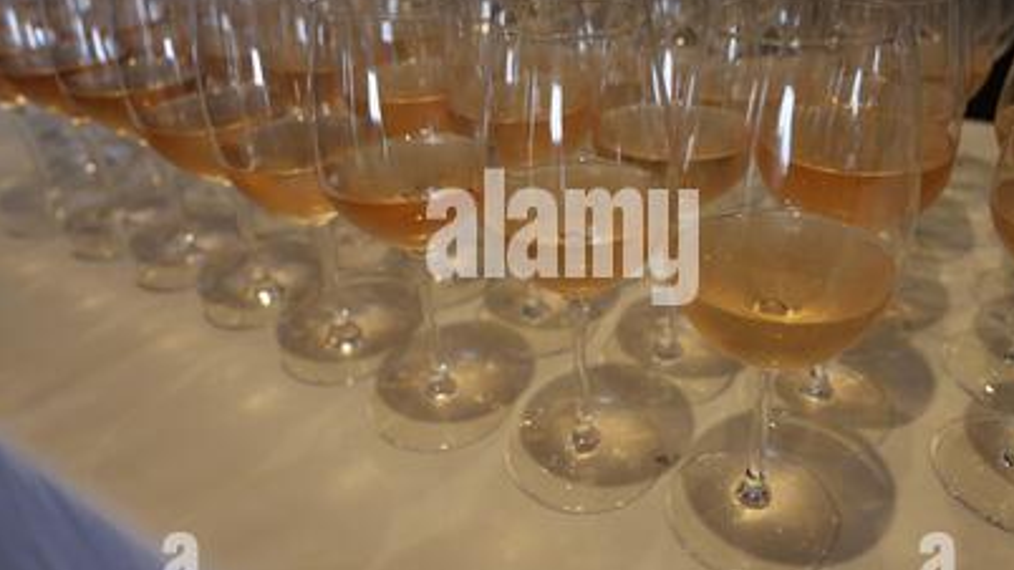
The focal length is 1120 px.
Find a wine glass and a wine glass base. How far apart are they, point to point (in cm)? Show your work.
Wine glass: at (800, 255), depth ≈ 39.8 cm
Wine glass base: at (614, 450), depth ≈ 43.1 cm
Gap across the image ≈ 9.9 cm
Depth gap = 43.1 - 39.8 = 3.3 cm
Distance = √(gap across the image² + depth gap²) = √(9.9² + 3.3²) = 10.4 cm
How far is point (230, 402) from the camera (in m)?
0.454
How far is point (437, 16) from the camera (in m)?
0.465
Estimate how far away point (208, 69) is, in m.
0.484
